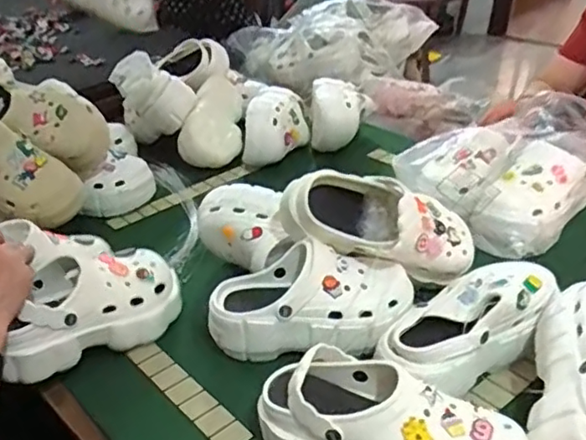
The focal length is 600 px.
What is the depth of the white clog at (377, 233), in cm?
77.1
